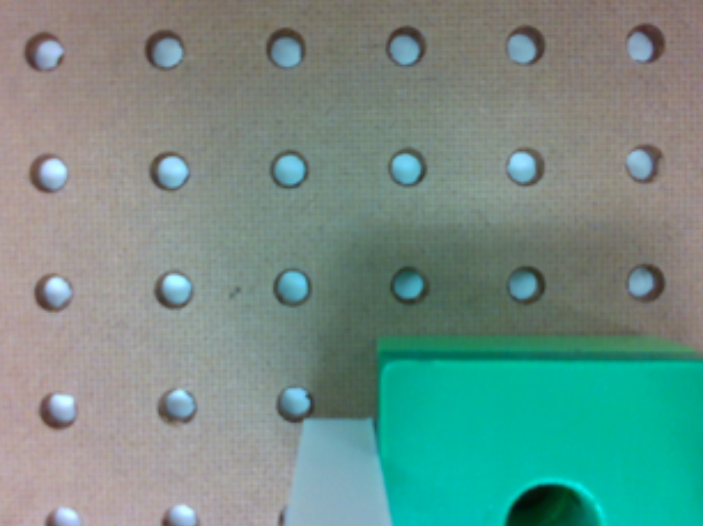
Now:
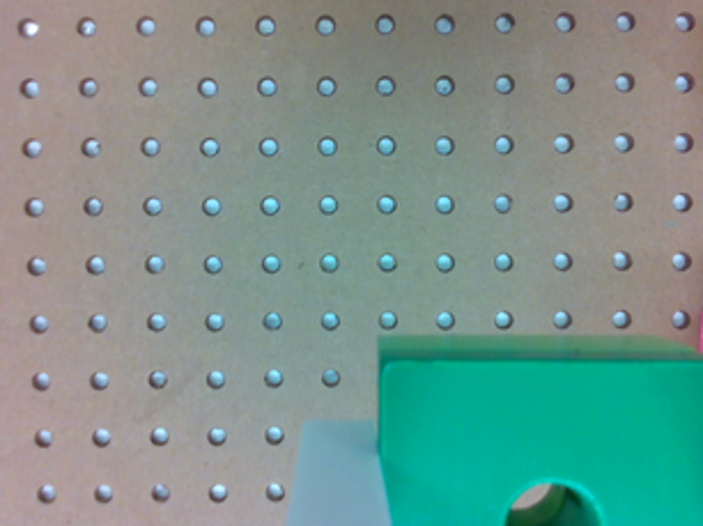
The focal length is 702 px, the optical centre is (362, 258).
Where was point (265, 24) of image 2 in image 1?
out of view
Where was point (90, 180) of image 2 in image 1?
out of view
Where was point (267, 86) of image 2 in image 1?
out of view
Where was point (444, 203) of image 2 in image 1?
[523, 164]
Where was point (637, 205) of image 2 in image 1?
out of view
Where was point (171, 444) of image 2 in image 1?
out of view
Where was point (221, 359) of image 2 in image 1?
[75, 484]
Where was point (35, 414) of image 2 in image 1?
out of view
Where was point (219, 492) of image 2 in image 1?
out of view
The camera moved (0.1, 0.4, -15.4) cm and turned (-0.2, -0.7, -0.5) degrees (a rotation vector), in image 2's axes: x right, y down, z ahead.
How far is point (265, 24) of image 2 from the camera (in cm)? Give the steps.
In image 1: out of view, so can't triangulate
Depth: about 30.2 cm
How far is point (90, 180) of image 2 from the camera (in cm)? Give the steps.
In image 1: out of view, so can't triangulate
Depth: about 30.4 cm
